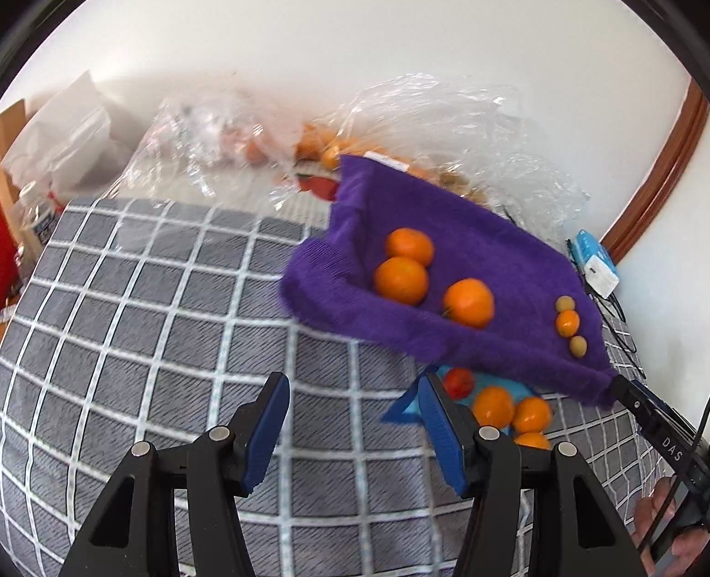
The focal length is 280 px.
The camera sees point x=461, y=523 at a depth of 0.120m.
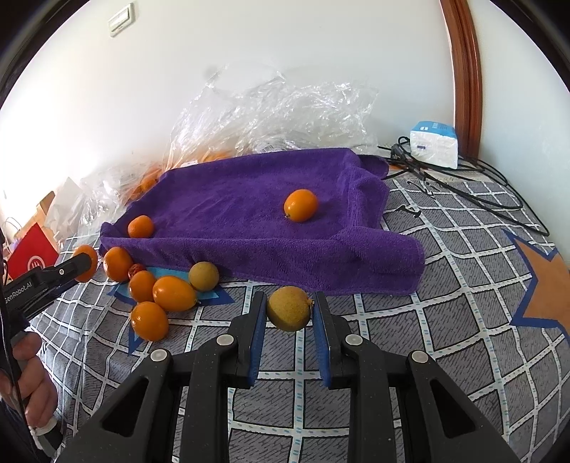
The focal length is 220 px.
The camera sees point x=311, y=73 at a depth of 0.352m.
